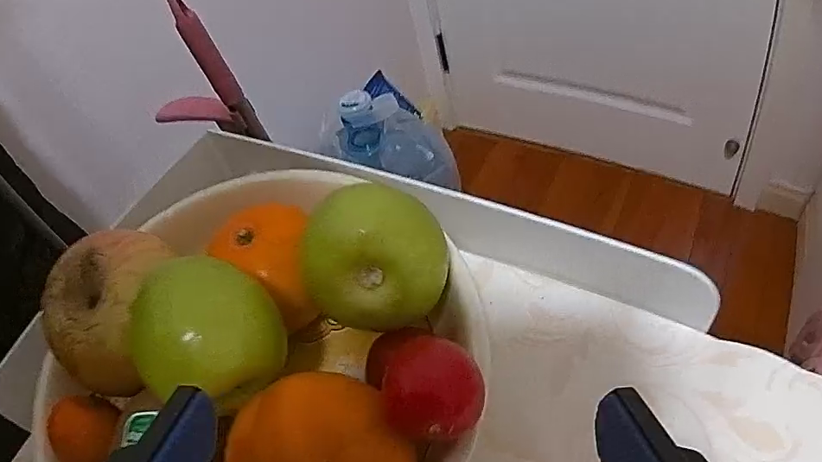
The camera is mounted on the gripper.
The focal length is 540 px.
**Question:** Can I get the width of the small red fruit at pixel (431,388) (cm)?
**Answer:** 3.2 centimetres

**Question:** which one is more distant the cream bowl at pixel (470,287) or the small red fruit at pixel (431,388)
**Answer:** the cream bowl

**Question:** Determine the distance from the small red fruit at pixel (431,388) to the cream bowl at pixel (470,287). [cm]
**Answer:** 5.3 centimetres

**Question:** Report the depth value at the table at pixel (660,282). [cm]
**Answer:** 18.8 centimetres

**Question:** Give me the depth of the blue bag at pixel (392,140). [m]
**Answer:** 0.869 metres

